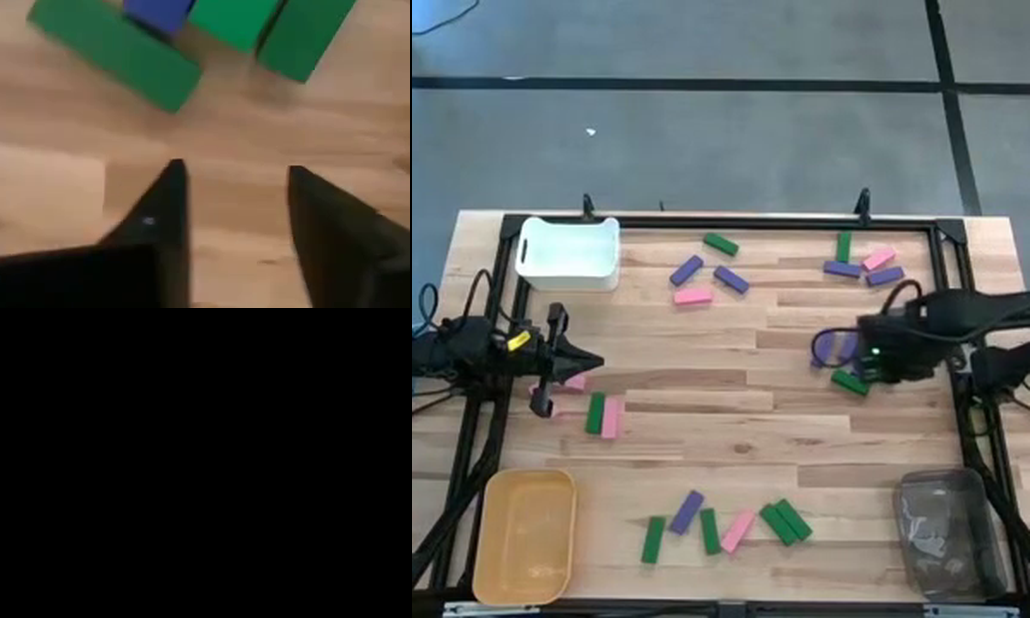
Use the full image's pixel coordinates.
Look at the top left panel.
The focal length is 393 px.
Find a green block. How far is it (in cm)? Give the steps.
Position in the image: (116, 41)
Endpoints: (97, 68), (130, 20)
Size in the image = √((130 - 97)² + (68 - 20)²) = 58 px
Actual size ≈ 2.6 cm
Distance from the camera = focal length × actual size / size in the image = 393 × 2.6 / 58 = 17.6 cm
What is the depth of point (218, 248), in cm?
22.5
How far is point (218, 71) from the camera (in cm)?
18.8
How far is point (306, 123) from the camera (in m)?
0.197
